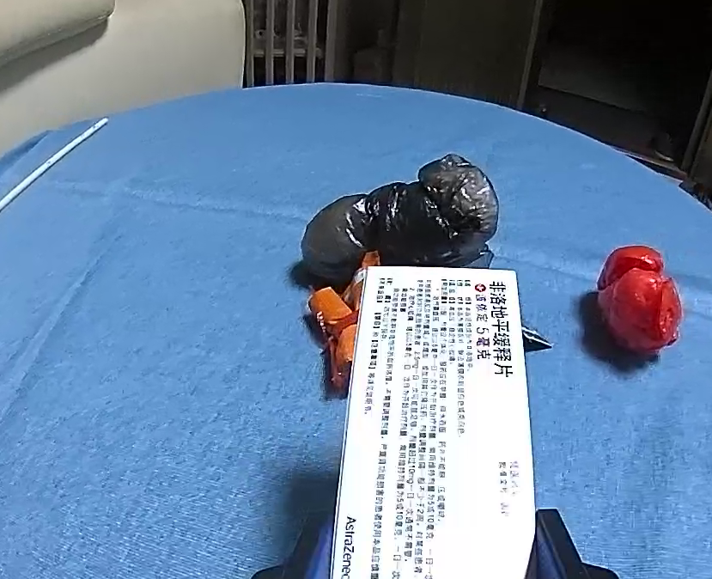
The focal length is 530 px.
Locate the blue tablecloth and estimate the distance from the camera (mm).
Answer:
[104, 453], 218 mm

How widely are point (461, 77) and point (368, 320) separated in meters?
2.175

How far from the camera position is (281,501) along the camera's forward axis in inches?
7.94

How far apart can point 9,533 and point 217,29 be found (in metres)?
0.909

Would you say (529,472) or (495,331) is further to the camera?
(495,331)

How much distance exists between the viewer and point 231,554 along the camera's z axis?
7.10 inches

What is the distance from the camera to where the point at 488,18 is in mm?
1948

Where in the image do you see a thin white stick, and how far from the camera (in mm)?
(25, 184), 481 mm

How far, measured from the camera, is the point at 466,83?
2.108 m

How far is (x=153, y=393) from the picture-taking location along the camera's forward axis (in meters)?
0.249

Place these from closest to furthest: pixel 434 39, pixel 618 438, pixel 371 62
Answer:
pixel 618 438 < pixel 434 39 < pixel 371 62

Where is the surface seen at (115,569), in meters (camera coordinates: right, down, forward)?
(-0.100, 0.104, 0.171)

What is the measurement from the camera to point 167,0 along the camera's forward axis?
2.484ft

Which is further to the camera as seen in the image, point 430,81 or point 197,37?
point 430,81

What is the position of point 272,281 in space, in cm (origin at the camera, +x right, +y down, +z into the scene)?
(-5.2, -0.6, 32.8)

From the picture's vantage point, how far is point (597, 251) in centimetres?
37.5

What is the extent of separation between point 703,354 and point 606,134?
9.371 ft

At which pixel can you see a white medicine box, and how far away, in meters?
[438,453], 0.114 meters

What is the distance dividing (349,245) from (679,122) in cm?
334.6

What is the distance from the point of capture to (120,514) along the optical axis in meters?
0.193
